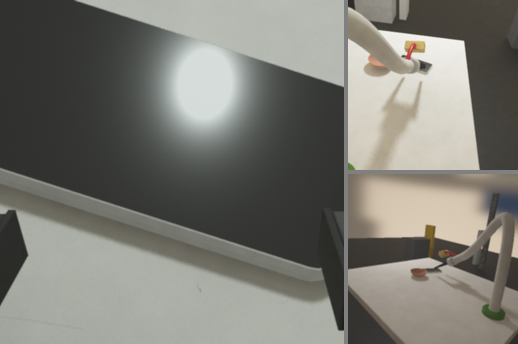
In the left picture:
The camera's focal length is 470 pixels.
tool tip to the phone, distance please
About 5.9 cm.
